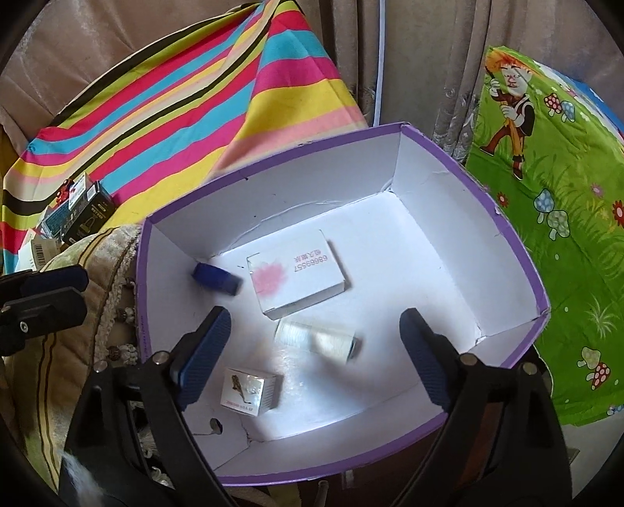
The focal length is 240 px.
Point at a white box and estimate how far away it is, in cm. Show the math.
Pixel: (297, 273)
Edge pixels: (255, 291), (333, 256)
Span in the image = √((333 − 255)² + (291 − 256)²) = 85 px
Actual span ≈ 8.8 cm
Distance = focal length × actual span / span in the image = 240 × 8.8 / 85 = 24.8 cm
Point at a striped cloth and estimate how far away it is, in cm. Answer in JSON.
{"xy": [243, 85], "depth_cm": 27.2}
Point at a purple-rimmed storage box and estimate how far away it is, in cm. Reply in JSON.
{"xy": [412, 233], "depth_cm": 28.6}
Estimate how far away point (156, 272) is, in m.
0.189
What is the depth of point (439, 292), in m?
0.248
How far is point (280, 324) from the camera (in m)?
0.244
